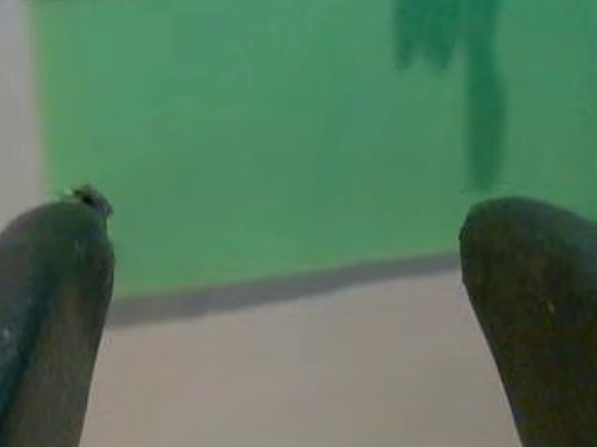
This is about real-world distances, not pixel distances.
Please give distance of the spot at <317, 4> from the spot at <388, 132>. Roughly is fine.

87 mm

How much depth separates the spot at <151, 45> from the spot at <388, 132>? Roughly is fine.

74 mm

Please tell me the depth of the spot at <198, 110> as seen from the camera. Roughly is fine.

340 mm

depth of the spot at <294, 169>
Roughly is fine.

379 mm

